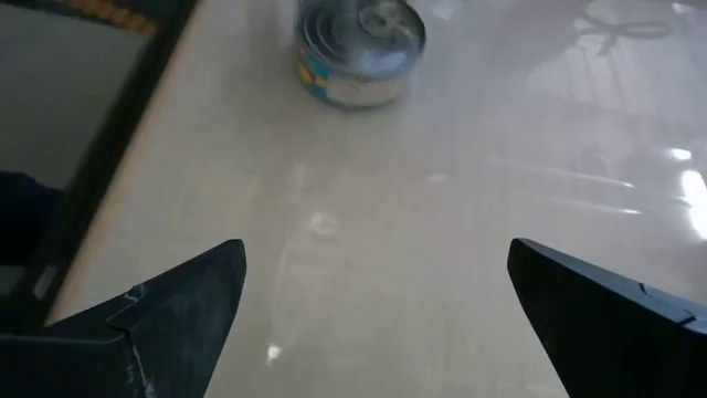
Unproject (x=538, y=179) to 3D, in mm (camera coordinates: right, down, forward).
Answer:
(123, -13, 235)

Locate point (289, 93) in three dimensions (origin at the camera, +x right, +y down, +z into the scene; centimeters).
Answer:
(-4.1, -7.0, 23.8)

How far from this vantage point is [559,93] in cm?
27.5

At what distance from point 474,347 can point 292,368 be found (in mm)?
91

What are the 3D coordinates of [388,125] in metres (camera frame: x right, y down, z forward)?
(0.024, -0.049, 0.237)

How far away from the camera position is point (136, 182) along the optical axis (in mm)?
196

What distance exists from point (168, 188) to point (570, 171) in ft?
0.830

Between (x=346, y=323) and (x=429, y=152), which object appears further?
(x=429, y=152)

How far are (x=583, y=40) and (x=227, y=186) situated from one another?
1.051 feet

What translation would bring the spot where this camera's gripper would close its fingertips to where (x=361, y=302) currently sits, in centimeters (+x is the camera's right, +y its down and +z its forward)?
(-0.5, 3.4, 7.5)

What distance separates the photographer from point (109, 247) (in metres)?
0.179

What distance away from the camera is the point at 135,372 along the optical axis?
2.31 inches

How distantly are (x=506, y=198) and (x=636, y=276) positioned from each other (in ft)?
0.289

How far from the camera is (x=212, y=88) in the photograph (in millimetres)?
232

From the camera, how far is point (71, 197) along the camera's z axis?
187mm

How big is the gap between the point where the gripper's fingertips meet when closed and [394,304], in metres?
0.085

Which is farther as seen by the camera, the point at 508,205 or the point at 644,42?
the point at 644,42

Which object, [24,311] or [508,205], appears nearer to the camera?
[24,311]

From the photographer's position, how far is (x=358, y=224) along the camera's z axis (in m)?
0.203

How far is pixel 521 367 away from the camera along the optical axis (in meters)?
0.181

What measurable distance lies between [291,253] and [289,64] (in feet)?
0.449

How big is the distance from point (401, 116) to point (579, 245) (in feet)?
0.449

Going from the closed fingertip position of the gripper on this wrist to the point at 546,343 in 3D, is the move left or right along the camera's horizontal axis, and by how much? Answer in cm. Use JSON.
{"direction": "right", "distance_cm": 4.0}

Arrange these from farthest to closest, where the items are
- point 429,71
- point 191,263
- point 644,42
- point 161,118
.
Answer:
1. point 644,42
2. point 429,71
3. point 161,118
4. point 191,263

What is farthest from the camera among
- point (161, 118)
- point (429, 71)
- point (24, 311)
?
point (429, 71)

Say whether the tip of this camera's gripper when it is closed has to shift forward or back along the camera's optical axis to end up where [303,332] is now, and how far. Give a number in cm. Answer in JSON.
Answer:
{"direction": "forward", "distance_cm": 6.5}

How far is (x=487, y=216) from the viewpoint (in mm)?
217
